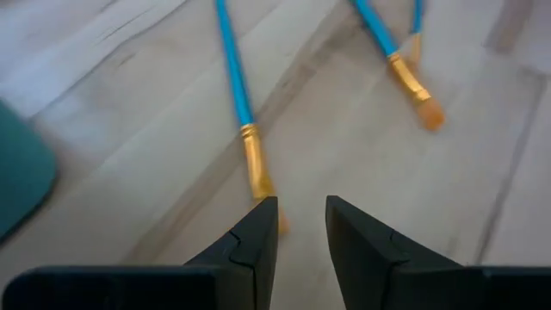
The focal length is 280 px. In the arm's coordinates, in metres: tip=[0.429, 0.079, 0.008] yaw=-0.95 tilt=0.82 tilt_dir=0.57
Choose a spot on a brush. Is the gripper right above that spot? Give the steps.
Brush: pixel (263, 190)
Spot straight below the gripper: (296, 221)
Gap right in the picture: about -0.016 m
Gap up in the picture: about 0.014 m
Picture right, in the arm's axes = (cos(yaw), sin(yaw)) = (cos(-0.95), sin(-0.95)) = (0.582, -0.813)
Picture up, in the arm's axes = (-sin(yaw), cos(yaw)) = (0.813, 0.582)
Move = gap right * picture right + gap up * picture up = -0.016 * (0.582, -0.813) + 0.014 * (0.813, 0.582) = (0.002, 0.021) m
Goal = tip + move = (0.429, 0.079) + (0.002, 0.021) = (0.431, 0.100) m
Length of the move = sqrt(0.002^2 + 0.021^2) = 0.021 m
Lined up (within 0.02 m)? 0.021 >= 0.02, so no
